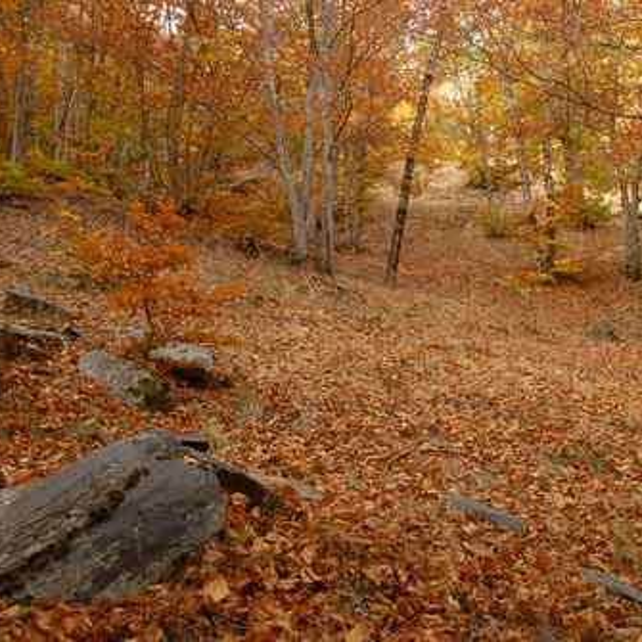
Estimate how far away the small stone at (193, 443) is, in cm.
443.8
